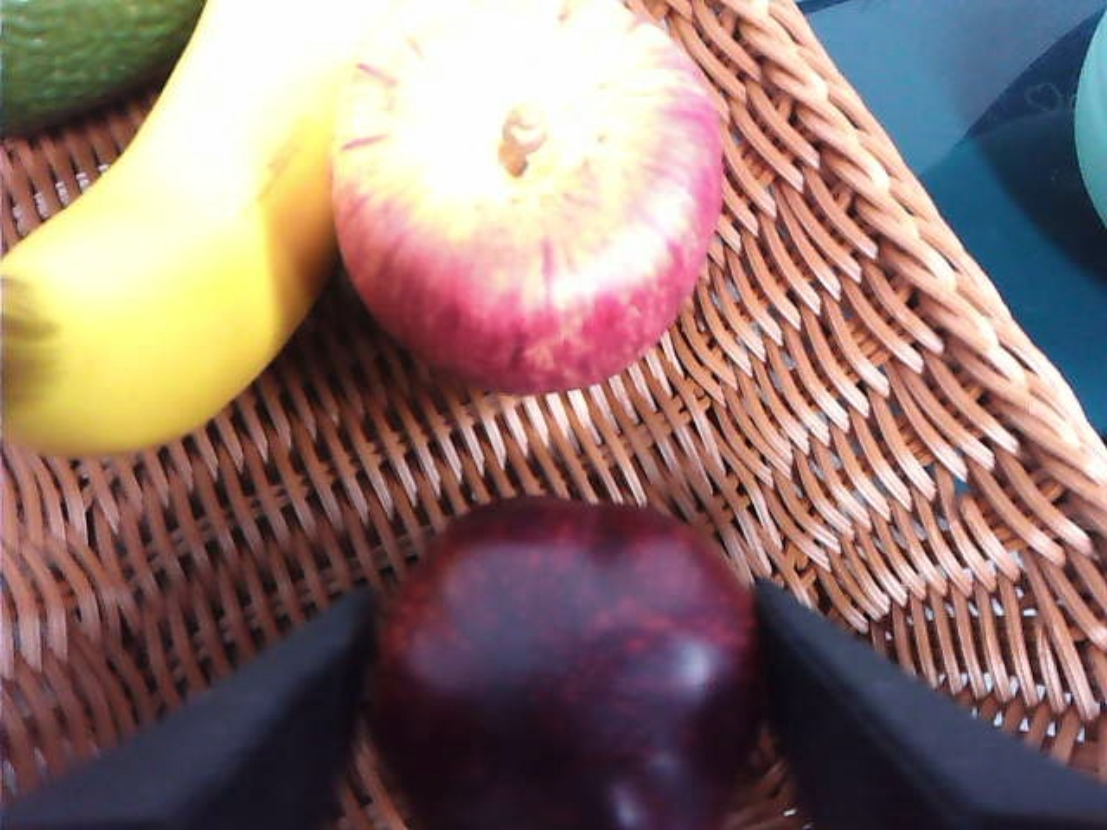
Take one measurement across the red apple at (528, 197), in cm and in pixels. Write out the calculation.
Real size ~ 6.2 cm
Edge pixels: (334, 197), (722, 197)
Size in pixels = 722 - 334 = 388 px
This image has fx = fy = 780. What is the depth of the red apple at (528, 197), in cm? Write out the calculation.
Distance = focal length * real size / size in pixels = 780 * 6.2 / 388 = 12.5 cm
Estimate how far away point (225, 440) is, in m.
0.173
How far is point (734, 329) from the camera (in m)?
0.168
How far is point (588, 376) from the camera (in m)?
0.131
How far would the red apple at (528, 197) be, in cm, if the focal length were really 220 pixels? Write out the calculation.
Distance = focal length * real size / size in pixels = 220 * 6.2 / 388 = 3.5 cm
